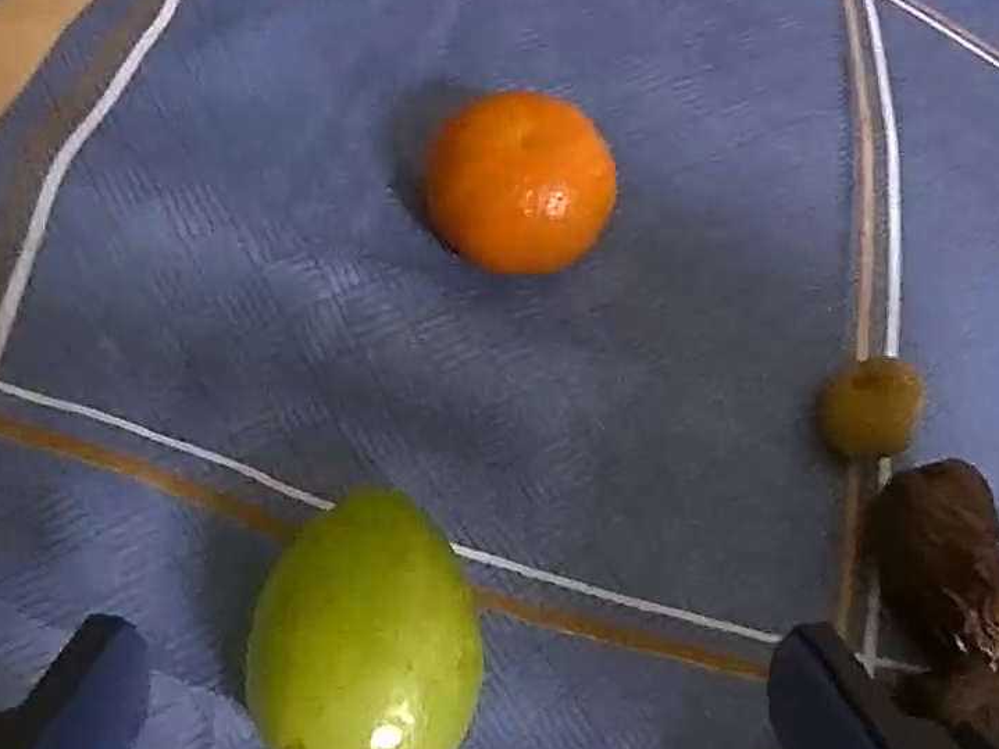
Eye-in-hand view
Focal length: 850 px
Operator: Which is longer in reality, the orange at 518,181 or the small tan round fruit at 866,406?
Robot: The orange
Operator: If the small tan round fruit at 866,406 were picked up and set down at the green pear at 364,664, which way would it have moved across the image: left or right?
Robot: Left
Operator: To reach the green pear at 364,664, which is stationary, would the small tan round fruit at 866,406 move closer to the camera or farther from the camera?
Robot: Closer
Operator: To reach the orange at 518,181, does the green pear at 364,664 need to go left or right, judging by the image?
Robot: Right
